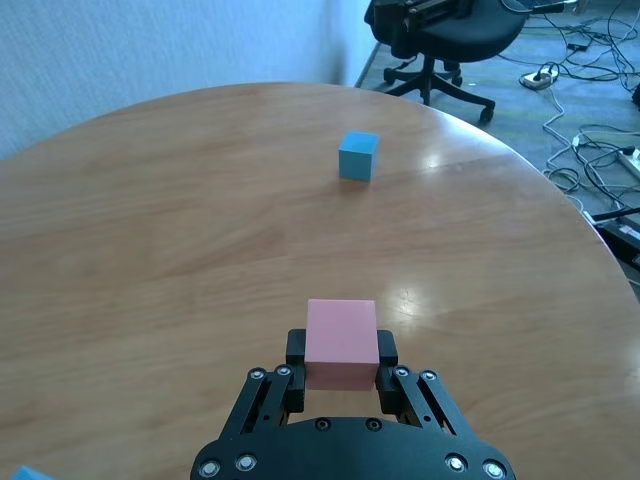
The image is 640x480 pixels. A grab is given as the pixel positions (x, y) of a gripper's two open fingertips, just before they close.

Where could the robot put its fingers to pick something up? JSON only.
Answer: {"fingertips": [[332, 159], [386, 168]]}

